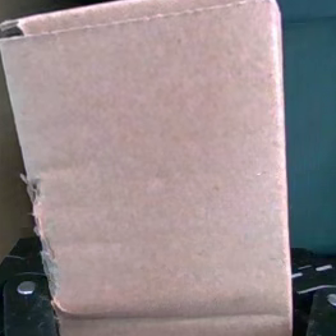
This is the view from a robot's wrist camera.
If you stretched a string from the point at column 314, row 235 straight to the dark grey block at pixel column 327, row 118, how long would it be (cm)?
9.2 cm
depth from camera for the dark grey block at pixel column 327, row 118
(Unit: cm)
42.3 cm
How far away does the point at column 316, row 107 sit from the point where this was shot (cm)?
42.1 cm
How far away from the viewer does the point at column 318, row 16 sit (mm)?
399 mm
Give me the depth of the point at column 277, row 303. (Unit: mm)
123 mm
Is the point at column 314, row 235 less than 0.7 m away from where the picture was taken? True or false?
True
